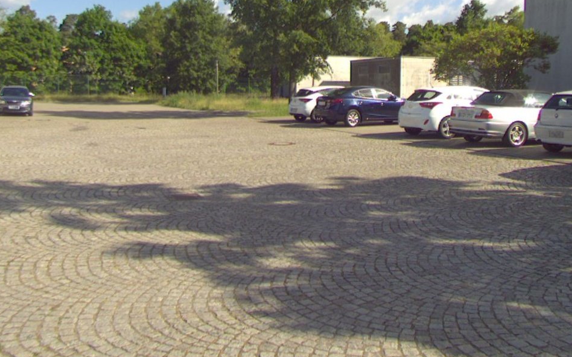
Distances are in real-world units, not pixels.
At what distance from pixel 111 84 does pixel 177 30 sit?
14.4m

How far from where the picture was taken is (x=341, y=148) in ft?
49.4

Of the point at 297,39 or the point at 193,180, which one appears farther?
the point at 297,39

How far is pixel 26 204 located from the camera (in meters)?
8.36

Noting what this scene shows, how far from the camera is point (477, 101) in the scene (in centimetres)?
1589

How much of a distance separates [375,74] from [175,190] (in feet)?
153

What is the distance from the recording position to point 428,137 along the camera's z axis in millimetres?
17508

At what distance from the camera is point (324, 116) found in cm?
2203

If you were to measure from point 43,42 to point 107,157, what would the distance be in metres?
63.2

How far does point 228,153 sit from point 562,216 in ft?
27.2

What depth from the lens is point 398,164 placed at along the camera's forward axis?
1226 cm

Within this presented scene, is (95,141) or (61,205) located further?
(95,141)

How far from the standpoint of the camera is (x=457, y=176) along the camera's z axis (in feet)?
35.6

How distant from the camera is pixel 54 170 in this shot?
11691 millimetres

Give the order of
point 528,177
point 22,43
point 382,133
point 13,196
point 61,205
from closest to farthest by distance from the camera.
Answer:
point 61,205, point 13,196, point 528,177, point 382,133, point 22,43

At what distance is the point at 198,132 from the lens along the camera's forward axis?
19790 mm

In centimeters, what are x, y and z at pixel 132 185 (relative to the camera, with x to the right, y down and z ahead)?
(-265, 11, 1032)

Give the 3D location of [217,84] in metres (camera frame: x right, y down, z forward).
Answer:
(-7.34, -9.71, 63.41)

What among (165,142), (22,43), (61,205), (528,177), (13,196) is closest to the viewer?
(61,205)

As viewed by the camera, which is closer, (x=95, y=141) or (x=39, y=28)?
(x=95, y=141)

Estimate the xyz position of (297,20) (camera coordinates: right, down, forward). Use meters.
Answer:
(0.50, -6.98, 26.99)

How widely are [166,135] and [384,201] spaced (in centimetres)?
1137

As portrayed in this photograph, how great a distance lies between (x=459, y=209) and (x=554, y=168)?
4.25 m
